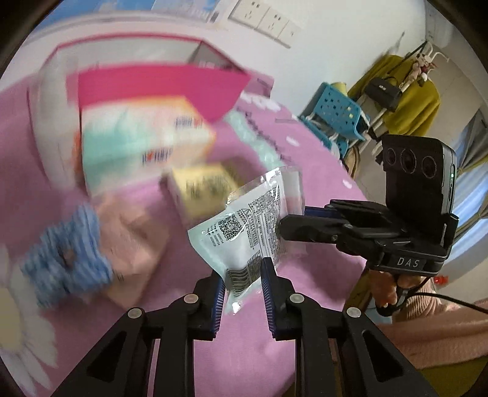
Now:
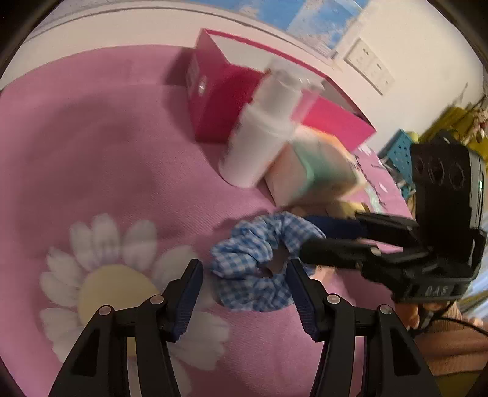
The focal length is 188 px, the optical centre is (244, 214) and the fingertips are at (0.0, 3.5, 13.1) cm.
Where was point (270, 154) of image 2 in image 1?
[61, 153]
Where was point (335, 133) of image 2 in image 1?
[187, 95]
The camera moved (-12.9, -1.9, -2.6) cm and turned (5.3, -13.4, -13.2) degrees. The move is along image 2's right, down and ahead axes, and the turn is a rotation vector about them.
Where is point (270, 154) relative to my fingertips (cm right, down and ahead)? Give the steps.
Match in image 1: (61, 153)
Lens distortion: too large to triangulate
Depth by eye ≈ 14.6 cm
Right of the camera ≈ 2.1 cm
Down from the camera ≈ -4.8 cm
Offset = (right, down, depth) − fingertips = (2.1, -4.8, 14.6) − (0.0, 3.5, 13.1) = (2.1, -8.3, 1.5) cm
If I closed now, would that point be between the fingertips? no
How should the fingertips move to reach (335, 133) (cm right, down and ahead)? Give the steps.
Match in image 1: (187, 95)
Lens distortion: too large to triangulate
Depth by eye ≈ 23.4 cm
Right of the camera ≈ 13.2 cm
Down from the camera ≈ -11.8 cm
Offset = (right, down, depth) − fingertips = (13.2, -11.8, 23.4) − (0.0, 3.5, 13.1) = (13.2, -15.3, 10.3) cm
If I closed now, would that point be between the fingertips? no
